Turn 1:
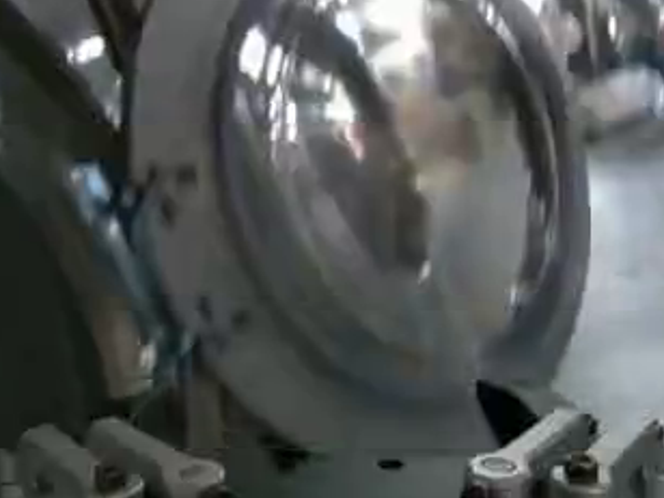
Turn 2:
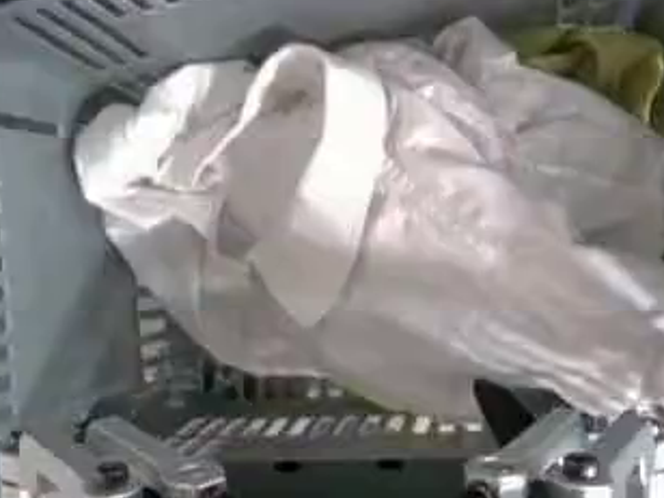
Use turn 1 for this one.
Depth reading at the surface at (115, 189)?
about 52.2 centimetres

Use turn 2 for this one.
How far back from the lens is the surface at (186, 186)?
about 38.0 centimetres

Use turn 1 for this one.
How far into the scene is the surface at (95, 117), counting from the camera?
about 52.0 centimetres

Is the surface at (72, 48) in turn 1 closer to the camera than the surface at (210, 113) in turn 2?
no

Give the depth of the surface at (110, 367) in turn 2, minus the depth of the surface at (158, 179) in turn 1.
-10.7 centimetres

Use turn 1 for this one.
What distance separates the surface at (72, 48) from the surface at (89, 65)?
about 1.9 centimetres

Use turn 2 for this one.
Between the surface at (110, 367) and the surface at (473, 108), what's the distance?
about 24.6 centimetres

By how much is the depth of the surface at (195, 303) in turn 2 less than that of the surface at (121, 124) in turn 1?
12.4 centimetres

